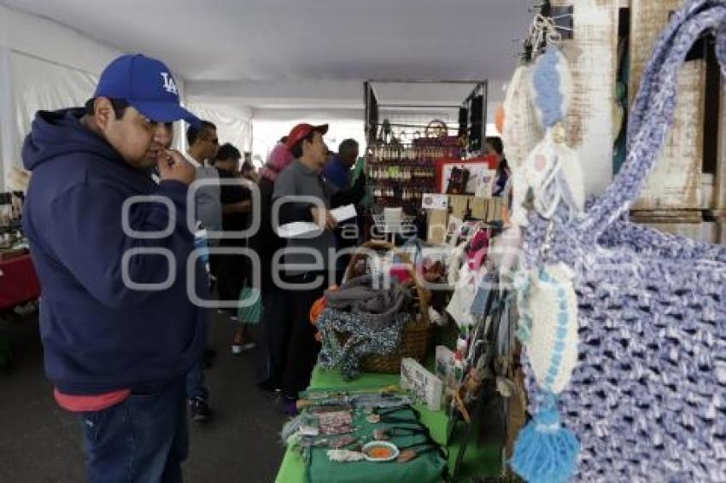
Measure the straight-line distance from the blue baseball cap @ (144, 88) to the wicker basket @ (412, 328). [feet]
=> ~3.9 feet
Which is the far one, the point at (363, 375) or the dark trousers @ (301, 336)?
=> The dark trousers @ (301, 336) is farther.
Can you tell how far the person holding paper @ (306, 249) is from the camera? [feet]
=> 11.6 feet.
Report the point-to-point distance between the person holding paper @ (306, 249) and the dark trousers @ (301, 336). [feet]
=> ~1.5 feet
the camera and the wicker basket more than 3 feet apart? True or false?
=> true
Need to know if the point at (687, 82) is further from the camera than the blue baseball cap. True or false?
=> false
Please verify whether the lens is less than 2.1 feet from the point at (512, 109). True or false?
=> false
